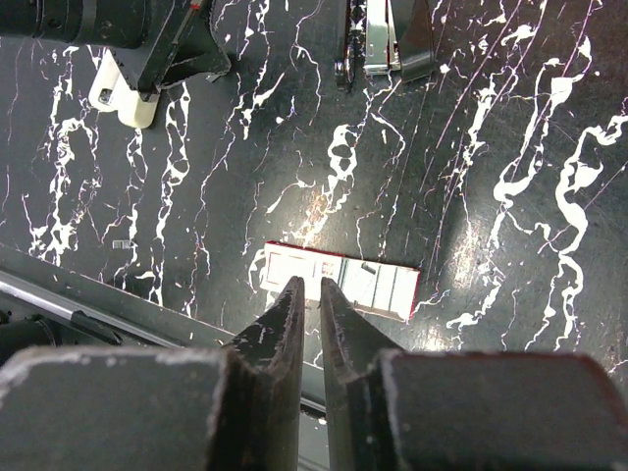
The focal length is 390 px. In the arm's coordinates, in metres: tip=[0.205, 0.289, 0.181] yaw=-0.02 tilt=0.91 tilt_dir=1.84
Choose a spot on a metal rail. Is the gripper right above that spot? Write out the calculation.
Metal rail: at (39, 296)
Spot straight below the gripper: (387, 262)
Gap right in the picture ≈ -0.384 m
Gap up in the picture ≈ -0.044 m
Picture right, in the arm's axes = (cos(yaw), sin(yaw)) = (cos(-0.02), sin(-0.02)) = (1.000, -0.020)
Picture up, in the arm's axes = (-sin(yaw), cos(yaw)) = (0.020, 1.000)
Move = gap right * picture right + gap up * picture up = -0.384 * (1.000, -0.020) + (-0.044) * (0.020, 1.000) = (-0.385, -0.036) m
Target = tip + move = (0.205, 0.289) + (-0.385, -0.036) = (-0.180, 0.253) m
Length of the move = sqrt((-0.385)^2 + (-0.036)^2) = 0.387 m
Lined up (within 0.02 m)? 0.387 >= 0.02, so no
